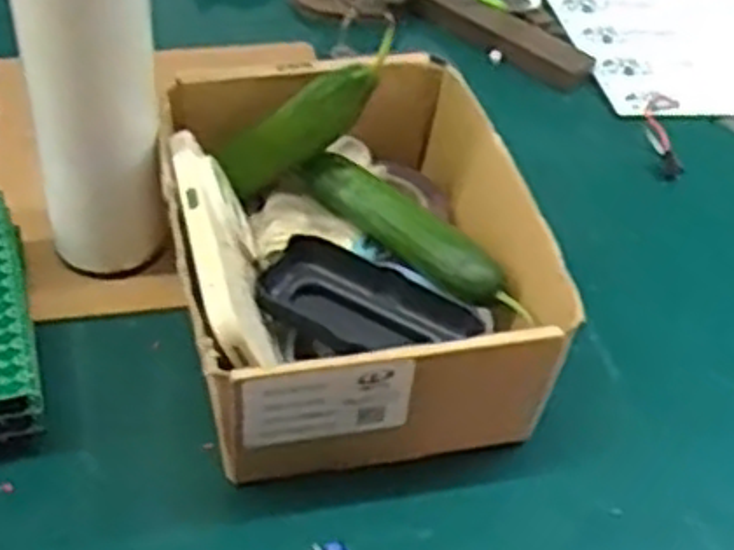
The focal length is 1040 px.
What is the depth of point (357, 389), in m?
0.495
